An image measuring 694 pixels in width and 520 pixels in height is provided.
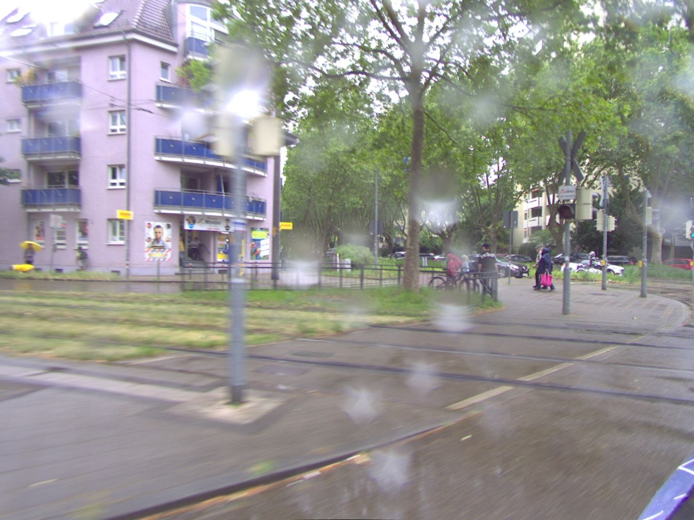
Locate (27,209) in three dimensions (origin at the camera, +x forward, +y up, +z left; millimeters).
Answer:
(23497, 2645, 17445)

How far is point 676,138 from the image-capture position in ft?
90.5

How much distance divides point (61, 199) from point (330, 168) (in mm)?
17462

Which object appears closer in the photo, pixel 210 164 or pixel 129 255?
pixel 129 255

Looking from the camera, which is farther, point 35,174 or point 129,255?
point 35,174

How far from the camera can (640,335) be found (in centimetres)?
797

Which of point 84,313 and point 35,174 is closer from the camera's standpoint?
point 84,313

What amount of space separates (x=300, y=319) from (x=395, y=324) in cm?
197

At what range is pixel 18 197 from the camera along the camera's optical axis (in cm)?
2431

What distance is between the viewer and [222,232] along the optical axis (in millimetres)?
25902

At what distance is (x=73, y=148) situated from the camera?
22.6 metres

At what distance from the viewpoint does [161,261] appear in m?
23.3

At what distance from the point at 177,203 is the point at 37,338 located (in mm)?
17190

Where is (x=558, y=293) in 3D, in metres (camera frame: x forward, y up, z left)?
(15.36, -1.14, -7.52)

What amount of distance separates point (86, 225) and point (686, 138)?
35.1 m

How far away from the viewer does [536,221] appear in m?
62.8

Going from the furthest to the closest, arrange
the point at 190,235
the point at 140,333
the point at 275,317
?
the point at 190,235
the point at 275,317
the point at 140,333

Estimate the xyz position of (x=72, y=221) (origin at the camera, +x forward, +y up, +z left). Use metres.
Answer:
(23.32, 2.00, 14.90)

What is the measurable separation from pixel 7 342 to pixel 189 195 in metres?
17.9

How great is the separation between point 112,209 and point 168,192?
2894 mm

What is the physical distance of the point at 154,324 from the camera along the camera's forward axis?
831 centimetres

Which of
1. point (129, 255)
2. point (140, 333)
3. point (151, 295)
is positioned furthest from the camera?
point (129, 255)

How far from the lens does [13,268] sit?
21022 millimetres
